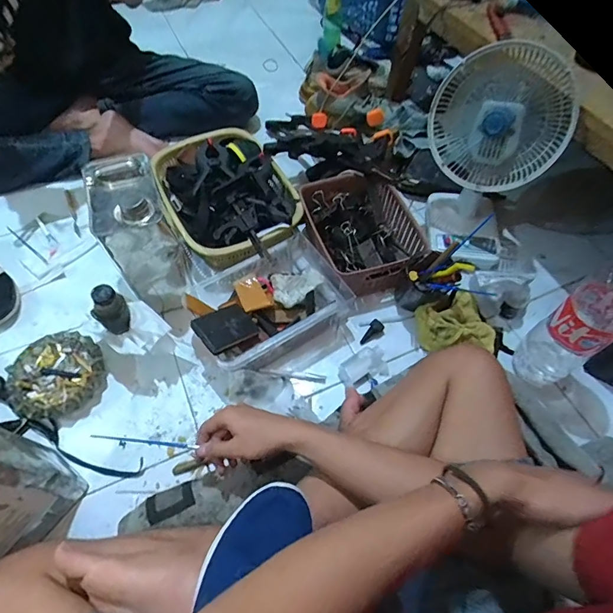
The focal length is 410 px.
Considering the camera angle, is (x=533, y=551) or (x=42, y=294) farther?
(x=42, y=294)

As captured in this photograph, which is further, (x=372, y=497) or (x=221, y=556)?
(x=372, y=497)

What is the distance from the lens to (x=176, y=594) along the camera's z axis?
427 millimetres

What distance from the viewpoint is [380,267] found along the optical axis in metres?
0.725

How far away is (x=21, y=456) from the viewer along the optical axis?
0.480m

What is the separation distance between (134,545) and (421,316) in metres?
0.541

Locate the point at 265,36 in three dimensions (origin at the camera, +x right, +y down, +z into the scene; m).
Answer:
(-0.133, -0.875, 1.317)

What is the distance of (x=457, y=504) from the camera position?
323mm

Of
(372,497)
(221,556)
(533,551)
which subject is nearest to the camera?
(533,551)

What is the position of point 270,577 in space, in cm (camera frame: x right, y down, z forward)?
(-2.5, 18.6, 27.9)

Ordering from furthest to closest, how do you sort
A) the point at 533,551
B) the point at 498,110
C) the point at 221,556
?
1. the point at 498,110
2. the point at 221,556
3. the point at 533,551

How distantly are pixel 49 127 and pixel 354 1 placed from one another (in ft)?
3.003

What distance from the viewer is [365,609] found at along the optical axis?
0.934ft

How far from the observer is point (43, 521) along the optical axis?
0.558m

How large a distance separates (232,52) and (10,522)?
4.443ft

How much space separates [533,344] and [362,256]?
337 millimetres

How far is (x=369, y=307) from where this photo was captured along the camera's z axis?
0.797 m

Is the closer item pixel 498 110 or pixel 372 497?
pixel 372 497

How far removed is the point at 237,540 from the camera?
0.413 m

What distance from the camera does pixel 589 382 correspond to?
70.6cm

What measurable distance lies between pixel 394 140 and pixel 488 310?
443 mm

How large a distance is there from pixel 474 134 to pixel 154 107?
755mm

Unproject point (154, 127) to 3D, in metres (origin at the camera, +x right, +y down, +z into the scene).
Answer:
(-0.382, -0.449, 1.020)
